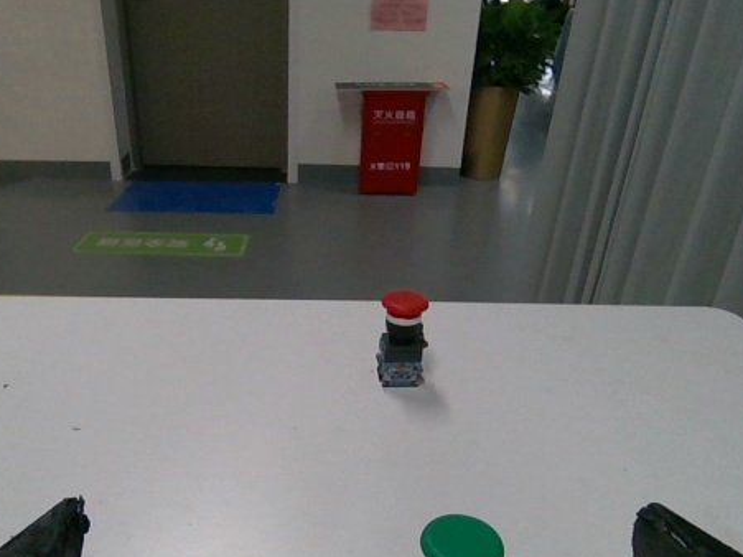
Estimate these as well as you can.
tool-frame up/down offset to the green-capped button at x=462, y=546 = 144mm down
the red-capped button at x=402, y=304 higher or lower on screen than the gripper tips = higher
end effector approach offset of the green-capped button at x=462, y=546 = 140mm
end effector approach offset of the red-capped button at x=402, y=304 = 408mm
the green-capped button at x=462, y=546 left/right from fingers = 67mm to the right
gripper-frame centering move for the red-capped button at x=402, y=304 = 78mm to the right, 146mm down
